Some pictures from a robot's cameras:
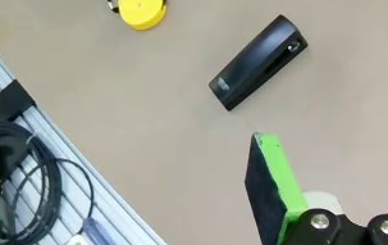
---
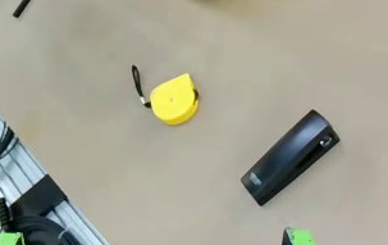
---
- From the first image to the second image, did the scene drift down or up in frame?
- down
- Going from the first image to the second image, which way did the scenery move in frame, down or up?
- down
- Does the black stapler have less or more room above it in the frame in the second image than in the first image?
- more
